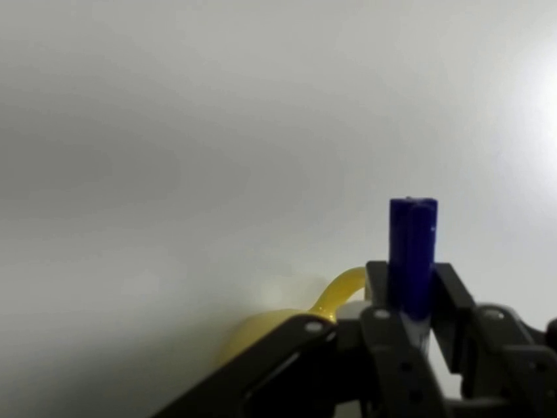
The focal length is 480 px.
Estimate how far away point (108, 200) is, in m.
0.245
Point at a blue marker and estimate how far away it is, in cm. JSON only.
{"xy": [409, 260], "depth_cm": 15.0}
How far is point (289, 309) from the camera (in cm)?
28.7
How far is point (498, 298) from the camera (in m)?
0.380
